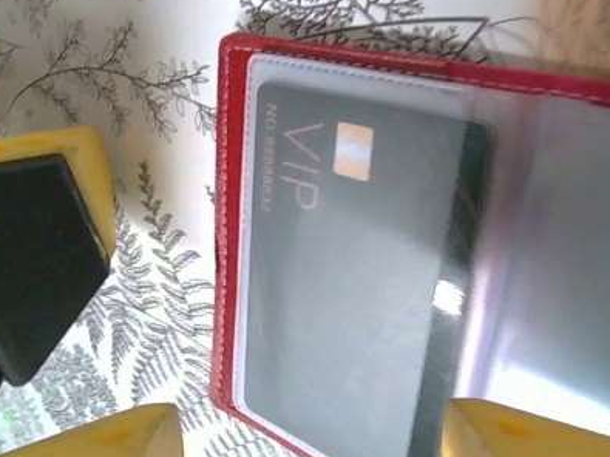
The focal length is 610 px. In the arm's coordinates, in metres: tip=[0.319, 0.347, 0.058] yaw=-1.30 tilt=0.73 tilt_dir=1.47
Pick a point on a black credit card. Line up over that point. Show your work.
Black credit card: at (368, 190)
Spot straight below the gripper: (430, 345)
Gap right in the image ≈ -0.014 m
Gap up in the image ≈ 0.031 m
Image right, in the arm's axes = (cos(yaw), sin(yaw)) = (cos(-1.30), sin(-1.30)) = (0.267, -0.964)
Image up, in the arm's axes = (-sin(yaw), cos(yaw)) = (0.964, 0.267)
Move = gap right × image right + gap up × image up = -0.014 × (0.267, -0.964) + 0.031 × (0.964, 0.267) = (0.026, 0.022) m
Target = tip + move = (0.319, 0.347) + (0.026, 0.022) = (0.345, 0.369) m
Distance to move = √(0.026² + 0.022²) = 0.034 m
Lined up already (within 0.02 m)? 0.034 ≥ 0.02, so no
